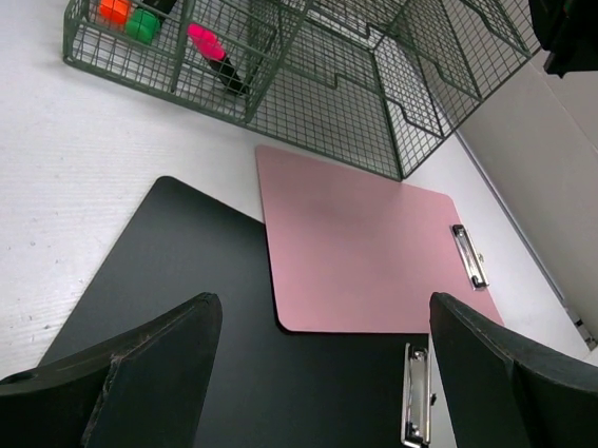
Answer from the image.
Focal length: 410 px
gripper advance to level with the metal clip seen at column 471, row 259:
10.2 inches
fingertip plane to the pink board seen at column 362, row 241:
8.7 inches
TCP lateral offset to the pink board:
Right by 1.2 inches
